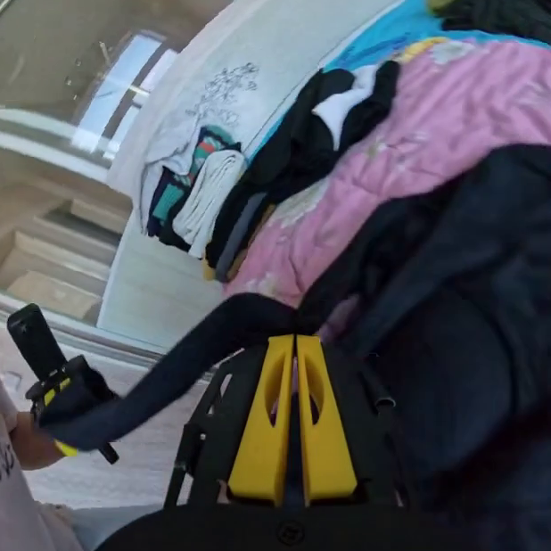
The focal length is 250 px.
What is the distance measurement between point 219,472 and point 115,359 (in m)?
1.66

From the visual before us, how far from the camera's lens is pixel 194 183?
0.67 m

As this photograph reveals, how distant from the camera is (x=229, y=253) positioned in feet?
2.06

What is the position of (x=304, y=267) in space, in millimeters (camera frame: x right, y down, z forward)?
(44, -14, 382)

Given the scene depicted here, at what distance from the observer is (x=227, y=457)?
5.6 centimetres

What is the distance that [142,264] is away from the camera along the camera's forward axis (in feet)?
4.13

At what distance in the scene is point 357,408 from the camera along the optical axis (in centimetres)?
7.0

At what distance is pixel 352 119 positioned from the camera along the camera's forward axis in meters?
0.41

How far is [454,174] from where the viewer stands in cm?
23.6

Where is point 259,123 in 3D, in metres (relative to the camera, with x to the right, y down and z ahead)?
(-0.069, -0.590, 0.899)

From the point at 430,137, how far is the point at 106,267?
2.69 metres

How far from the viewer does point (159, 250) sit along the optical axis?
1.26m

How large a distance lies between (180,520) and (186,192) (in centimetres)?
73.1

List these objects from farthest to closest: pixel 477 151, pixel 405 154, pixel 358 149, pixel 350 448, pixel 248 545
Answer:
pixel 358 149 > pixel 405 154 > pixel 477 151 > pixel 350 448 > pixel 248 545

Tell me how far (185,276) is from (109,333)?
60.0cm

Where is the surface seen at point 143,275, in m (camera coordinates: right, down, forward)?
(-0.722, -0.030, 1.284)

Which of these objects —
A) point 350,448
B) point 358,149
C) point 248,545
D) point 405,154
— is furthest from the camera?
point 358,149

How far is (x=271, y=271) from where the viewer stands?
18.13 inches

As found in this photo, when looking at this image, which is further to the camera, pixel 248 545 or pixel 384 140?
pixel 384 140

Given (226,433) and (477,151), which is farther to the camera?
(477,151)

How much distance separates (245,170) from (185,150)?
0.17 m

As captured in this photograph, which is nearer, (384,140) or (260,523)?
(260,523)

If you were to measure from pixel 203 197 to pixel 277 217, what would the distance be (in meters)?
0.24
